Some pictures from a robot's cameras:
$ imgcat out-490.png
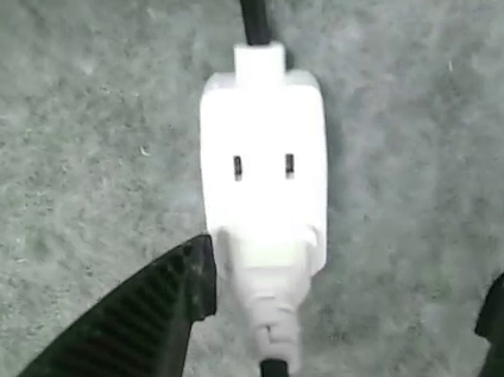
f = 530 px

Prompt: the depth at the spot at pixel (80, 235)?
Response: About 15.4 centimetres.

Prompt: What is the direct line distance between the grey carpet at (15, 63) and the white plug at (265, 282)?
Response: About 8.1 centimetres.

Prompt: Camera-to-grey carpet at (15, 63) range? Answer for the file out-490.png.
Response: About 13.2 centimetres.

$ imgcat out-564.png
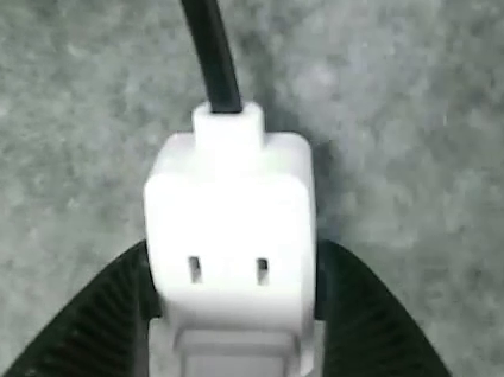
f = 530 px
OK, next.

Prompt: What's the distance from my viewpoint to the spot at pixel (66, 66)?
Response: About 10.6 centimetres.

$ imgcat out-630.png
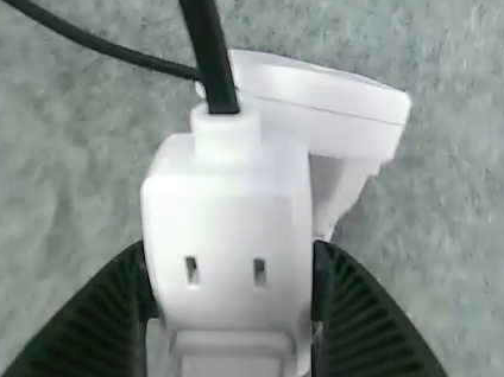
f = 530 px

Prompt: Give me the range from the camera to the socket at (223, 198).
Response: About 10.1 centimetres.

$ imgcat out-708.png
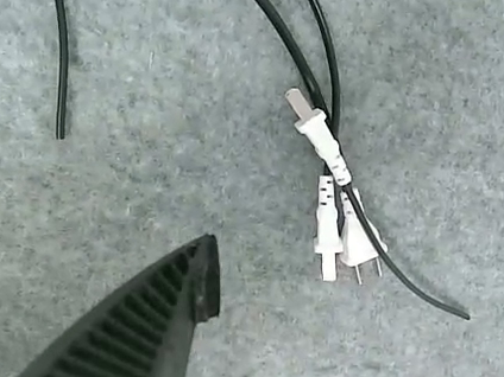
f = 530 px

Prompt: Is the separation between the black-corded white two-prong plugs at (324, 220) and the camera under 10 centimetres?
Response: No.

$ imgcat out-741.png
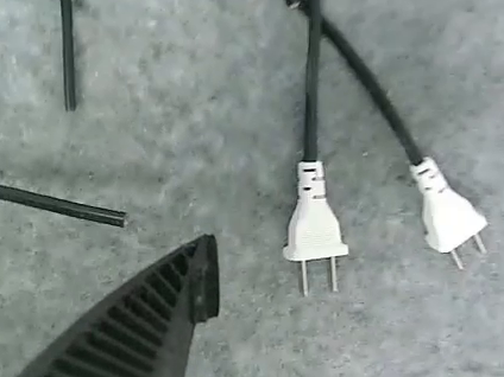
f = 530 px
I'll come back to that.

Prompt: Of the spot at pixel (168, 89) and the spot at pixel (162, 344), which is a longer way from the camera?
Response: The spot at pixel (168, 89).

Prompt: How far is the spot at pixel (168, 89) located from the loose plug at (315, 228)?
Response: About 7.9 centimetres.

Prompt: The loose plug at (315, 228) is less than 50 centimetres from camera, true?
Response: Yes.

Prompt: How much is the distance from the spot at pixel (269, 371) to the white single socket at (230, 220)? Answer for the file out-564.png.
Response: About 3.2 centimetres.

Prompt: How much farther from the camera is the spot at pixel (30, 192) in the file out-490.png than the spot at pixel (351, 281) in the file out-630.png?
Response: 3.8 centimetres.

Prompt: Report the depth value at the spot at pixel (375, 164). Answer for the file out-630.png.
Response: About 15.1 centimetres.

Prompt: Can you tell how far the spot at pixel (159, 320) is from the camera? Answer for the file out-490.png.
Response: About 10.0 centimetres.

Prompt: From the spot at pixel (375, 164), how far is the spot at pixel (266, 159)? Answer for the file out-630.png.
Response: About 5.6 centimetres.

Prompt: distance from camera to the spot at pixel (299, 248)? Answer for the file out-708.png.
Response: About 28.7 centimetres.

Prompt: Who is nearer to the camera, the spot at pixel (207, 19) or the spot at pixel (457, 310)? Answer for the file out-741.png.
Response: The spot at pixel (207, 19).

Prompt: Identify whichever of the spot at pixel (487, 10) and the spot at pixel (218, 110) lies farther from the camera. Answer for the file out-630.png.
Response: The spot at pixel (487, 10).

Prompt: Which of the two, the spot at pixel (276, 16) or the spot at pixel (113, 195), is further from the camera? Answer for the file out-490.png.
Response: The spot at pixel (113, 195).

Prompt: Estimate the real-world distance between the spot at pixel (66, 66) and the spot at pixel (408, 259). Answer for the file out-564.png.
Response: About 8.6 centimetres.

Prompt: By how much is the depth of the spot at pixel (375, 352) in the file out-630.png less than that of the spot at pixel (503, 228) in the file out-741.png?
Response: 15.0 centimetres.

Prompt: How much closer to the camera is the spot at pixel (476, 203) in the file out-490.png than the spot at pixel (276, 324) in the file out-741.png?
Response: 7.3 centimetres.

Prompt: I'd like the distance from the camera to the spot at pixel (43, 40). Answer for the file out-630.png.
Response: About 13.4 centimetres.

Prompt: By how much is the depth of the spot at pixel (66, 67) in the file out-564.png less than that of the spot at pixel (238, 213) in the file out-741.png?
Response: 10.5 centimetres.

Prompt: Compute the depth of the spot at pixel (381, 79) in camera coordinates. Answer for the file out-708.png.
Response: About 28.0 centimetres.

